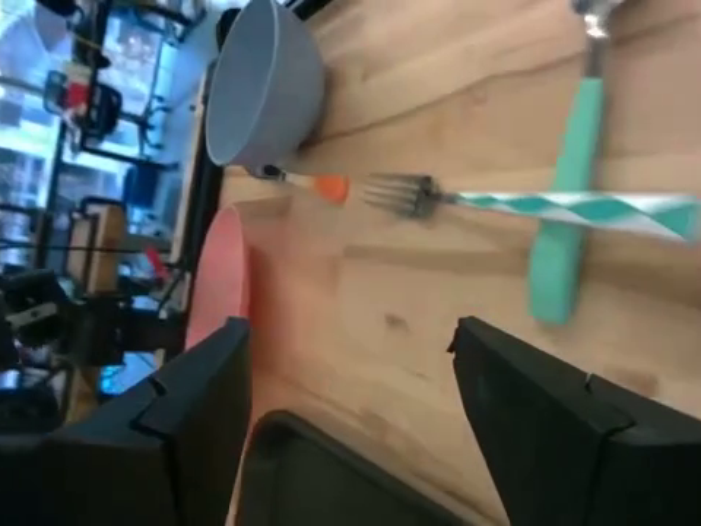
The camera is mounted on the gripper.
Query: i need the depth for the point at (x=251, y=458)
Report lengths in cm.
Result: 40.4 centimeters
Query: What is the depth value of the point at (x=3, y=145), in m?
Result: 3.821 meters
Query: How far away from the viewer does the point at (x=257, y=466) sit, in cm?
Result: 40.6 centimeters
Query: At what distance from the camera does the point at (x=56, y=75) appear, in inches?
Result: 144.1 inches
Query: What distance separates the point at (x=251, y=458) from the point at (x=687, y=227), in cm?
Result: 36.0 centimeters
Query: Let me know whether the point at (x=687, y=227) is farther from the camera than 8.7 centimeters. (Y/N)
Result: Y
